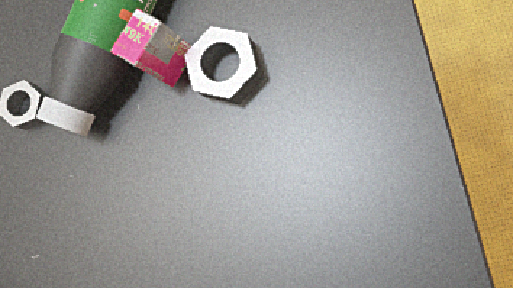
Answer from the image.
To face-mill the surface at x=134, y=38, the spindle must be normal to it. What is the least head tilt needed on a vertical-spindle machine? 0°
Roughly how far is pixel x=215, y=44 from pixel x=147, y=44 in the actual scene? 4.5 centimetres
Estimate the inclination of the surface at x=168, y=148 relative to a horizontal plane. 0°
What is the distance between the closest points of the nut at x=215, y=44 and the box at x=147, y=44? 0.5 centimetres
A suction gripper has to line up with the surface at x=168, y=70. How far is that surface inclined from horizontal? 90°
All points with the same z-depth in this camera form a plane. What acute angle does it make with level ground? 17°
